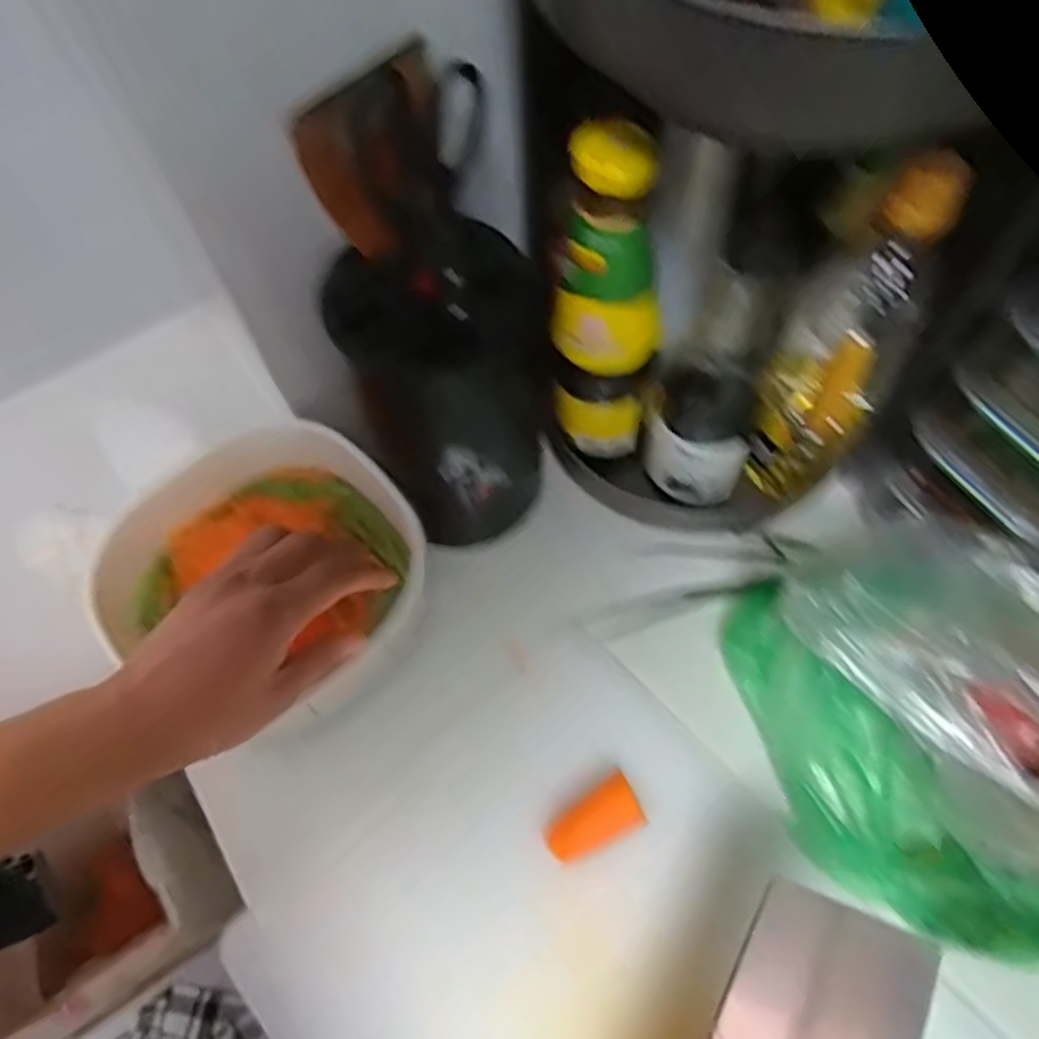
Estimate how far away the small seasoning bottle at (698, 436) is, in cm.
52.5
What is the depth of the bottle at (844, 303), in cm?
45.8
